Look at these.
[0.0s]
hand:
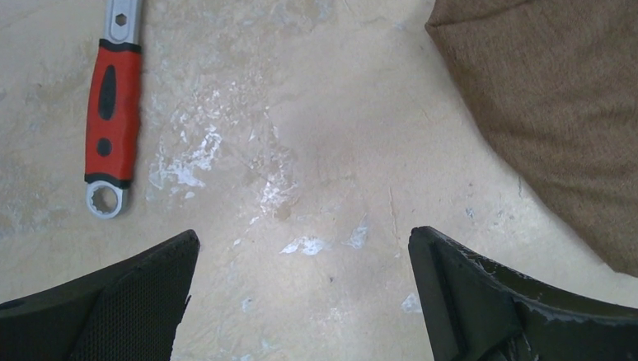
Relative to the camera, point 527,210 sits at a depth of 26.6 centimetres.
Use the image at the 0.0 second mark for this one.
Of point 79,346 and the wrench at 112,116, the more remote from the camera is the wrench at 112,116.
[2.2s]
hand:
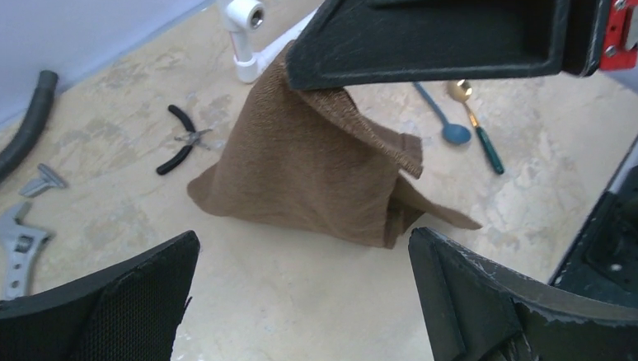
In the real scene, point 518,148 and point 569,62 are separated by 50.9 centimetres, point to point.
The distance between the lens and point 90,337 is 8.1 centimetres.
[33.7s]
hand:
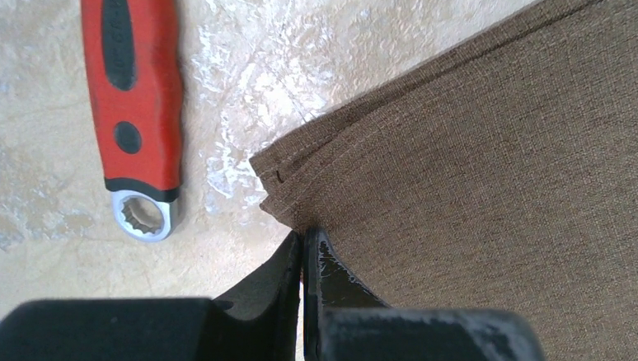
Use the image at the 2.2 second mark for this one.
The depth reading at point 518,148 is 53.8 centimetres.
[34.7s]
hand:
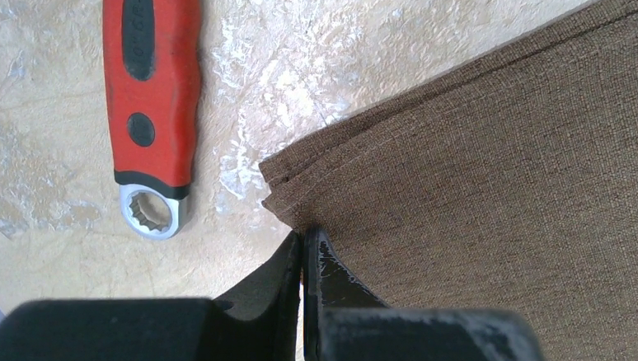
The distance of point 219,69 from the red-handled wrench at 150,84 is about 2.6 centimetres.
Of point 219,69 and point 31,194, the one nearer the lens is point 219,69.
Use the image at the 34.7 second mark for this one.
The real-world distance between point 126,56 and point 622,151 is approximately 18.2 centimetres.
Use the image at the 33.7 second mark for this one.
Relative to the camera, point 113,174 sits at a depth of 15.7 centimetres.
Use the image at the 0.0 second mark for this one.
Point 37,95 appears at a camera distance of 28.0 centimetres.
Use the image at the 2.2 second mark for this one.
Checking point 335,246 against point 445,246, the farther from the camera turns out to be point 335,246.
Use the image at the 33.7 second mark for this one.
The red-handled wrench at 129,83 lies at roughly 13.7 centimetres from the camera.
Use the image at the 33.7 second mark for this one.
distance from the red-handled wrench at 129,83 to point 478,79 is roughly 13.3 centimetres
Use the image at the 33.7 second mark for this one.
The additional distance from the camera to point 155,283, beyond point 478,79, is 7.3 centimetres.
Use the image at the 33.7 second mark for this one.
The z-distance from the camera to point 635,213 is 14.3 centimetres.
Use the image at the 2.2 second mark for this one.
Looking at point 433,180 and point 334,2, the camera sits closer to point 334,2.
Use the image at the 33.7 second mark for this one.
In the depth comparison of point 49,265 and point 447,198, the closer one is point 447,198.
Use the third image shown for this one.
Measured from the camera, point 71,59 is 15.2 centimetres away.
